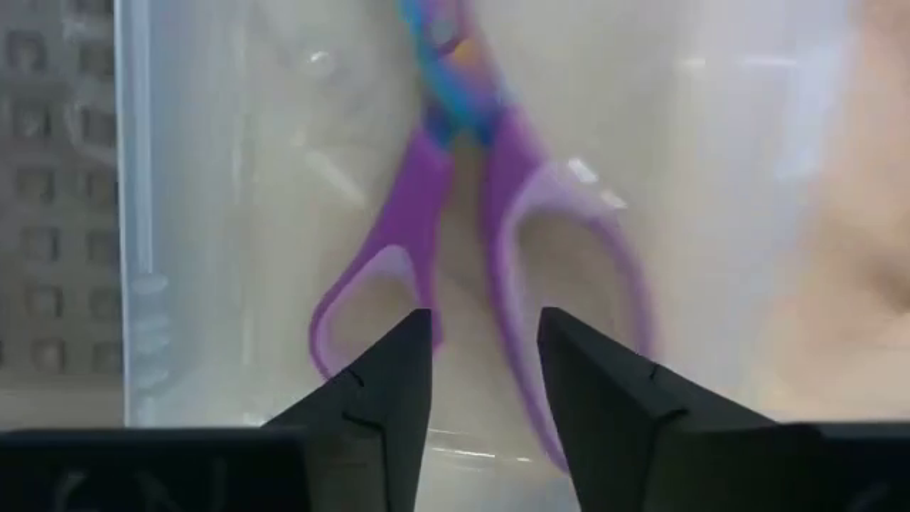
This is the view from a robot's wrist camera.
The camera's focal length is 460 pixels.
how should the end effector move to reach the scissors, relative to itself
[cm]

0.7 cm to the left; 5.0 cm up; 3.6 cm forward.

